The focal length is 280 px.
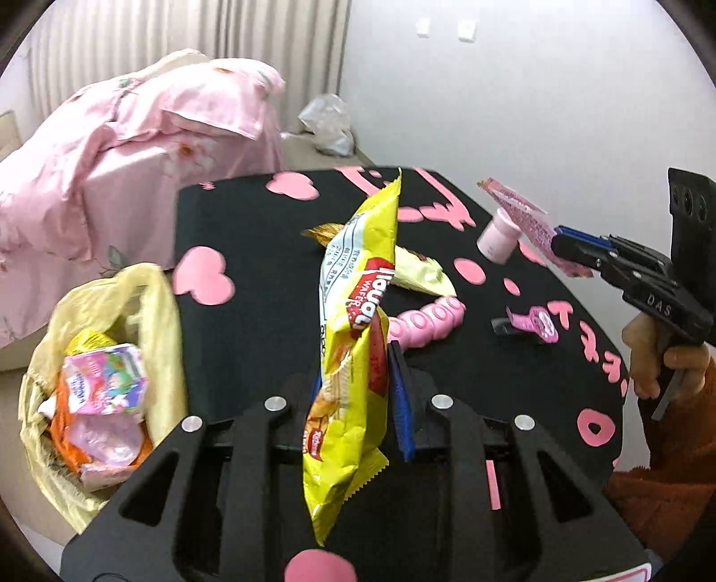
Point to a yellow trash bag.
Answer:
(152, 309)

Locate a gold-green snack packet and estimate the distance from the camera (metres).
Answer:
(416, 273), 0.268 metres

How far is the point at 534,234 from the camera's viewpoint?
16.9cm

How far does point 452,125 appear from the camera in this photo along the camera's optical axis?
0.933m

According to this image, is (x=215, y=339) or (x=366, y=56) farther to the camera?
(x=366, y=56)

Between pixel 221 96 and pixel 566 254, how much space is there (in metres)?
0.472

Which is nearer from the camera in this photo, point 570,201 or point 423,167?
point 570,201

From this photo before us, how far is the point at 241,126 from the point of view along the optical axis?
0.329 metres

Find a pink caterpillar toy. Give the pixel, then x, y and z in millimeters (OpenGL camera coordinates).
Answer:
(430, 320), at (65, -30, -231)

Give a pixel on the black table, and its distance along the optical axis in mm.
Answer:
(251,224), 313 mm

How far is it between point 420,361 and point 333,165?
1640mm

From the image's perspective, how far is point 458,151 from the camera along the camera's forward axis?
0.964 metres

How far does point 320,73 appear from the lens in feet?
5.489

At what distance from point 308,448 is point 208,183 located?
41.8 cm

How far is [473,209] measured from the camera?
1.566ft

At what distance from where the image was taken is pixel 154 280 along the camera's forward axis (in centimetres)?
20.3

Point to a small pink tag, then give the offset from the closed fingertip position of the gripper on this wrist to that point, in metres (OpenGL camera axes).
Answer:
[535, 323], offset (0.211, -0.009, -0.139)

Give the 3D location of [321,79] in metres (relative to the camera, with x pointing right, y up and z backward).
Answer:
(-0.260, 1.629, -1.720)

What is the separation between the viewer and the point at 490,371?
0.233 metres

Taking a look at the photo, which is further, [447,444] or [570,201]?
[570,201]

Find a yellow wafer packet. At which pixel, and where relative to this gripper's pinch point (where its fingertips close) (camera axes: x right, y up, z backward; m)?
[354,323], offset (0.000, 0.024, 0.054)

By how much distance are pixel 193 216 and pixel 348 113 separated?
1681mm

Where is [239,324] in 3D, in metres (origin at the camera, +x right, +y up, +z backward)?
(-0.097, -0.033, -0.217)
